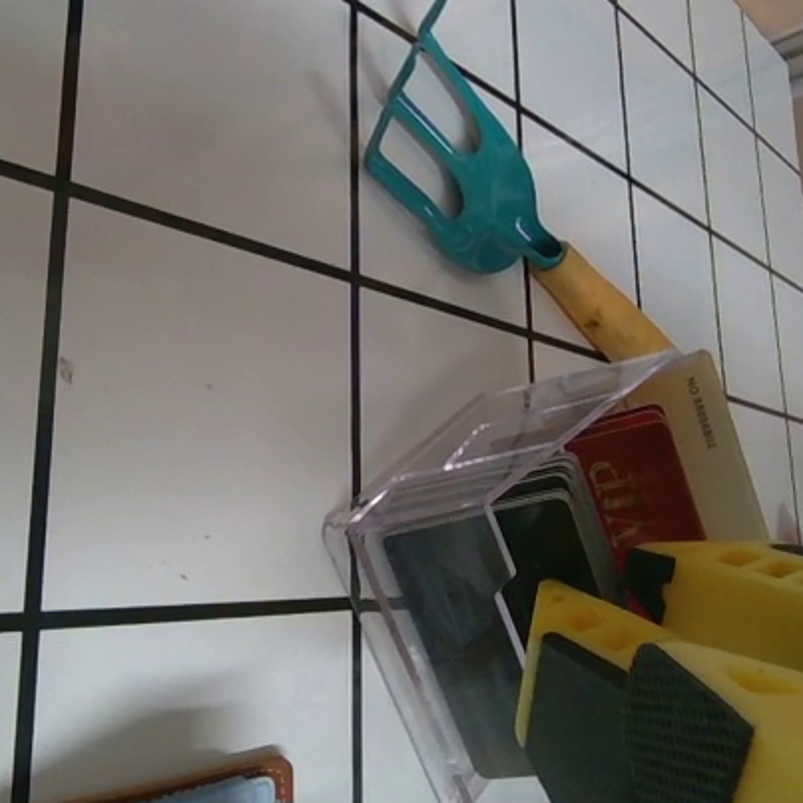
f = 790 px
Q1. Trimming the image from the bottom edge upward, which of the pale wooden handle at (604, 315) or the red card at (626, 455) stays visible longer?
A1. the pale wooden handle

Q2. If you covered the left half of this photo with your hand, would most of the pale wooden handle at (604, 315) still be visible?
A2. yes

